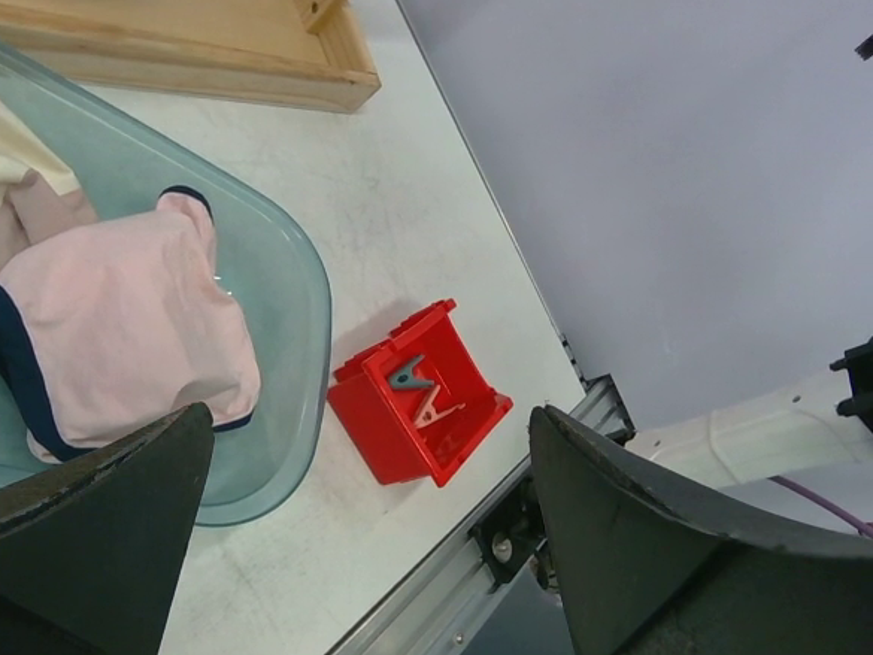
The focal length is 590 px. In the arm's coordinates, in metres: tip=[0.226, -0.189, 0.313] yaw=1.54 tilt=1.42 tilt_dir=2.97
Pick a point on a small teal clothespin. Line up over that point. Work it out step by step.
Small teal clothespin: pixel (403, 379)
Where the gripper would land: (58, 545)
Offset right in the image ~ 0.261 m
Offset up in the image ~ 0.186 m
Image right, in the arm's axes = (cos(yaw), sin(yaw)) = (cos(1.54), sin(1.54)) = (0.031, 1.000)
Image up, in the arm's axes = (-sin(yaw), cos(yaw)) = (-1.000, 0.031)
Move = offset right * image right + offset up * image up = 0.261 * (0.031, 1.000) + 0.186 * (-1.000, 0.031) = (-0.178, 0.267) m
New position = tip + move = (0.226, -0.189) + (-0.178, 0.267) = (0.048, 0.078) m
Length of the move = sqrt((-0.178)**2 + 0.267**2) = 0.321 m
Lined up before the move (within 0.02 m)? 0.321 >= 0.02, so no
